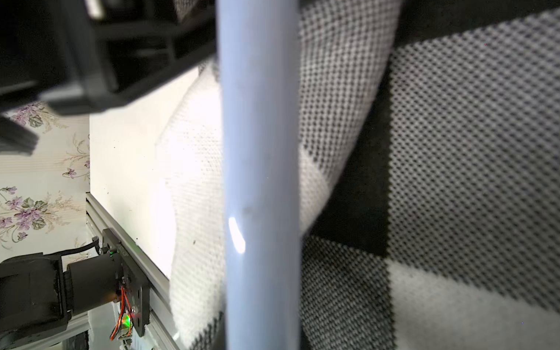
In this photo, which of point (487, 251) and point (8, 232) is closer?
point (487, 251)

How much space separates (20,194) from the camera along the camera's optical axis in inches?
18.30

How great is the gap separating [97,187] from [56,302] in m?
0.25

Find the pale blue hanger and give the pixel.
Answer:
(259, 165)

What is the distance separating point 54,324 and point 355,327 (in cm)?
35.8

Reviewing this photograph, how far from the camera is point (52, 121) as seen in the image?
48.2 cm

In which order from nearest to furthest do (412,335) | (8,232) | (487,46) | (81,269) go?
1. (487,46)
2. (412,335)
3. (81,269)
4. (8,232)

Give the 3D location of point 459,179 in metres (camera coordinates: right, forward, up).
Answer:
(0.049, 0.074, -0.001)

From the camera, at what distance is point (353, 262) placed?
0.332 feet

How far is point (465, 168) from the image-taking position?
0.236 ft

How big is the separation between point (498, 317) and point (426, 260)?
0.76 inches

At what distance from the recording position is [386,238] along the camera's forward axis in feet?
0.30

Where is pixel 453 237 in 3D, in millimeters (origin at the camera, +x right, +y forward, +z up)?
(50, 78, -17)

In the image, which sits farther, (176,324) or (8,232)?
(8,232)

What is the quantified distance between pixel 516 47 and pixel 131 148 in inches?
13.90

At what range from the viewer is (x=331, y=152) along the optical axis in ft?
0.26

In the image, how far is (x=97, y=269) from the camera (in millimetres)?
315

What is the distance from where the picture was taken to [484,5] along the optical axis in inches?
2.47
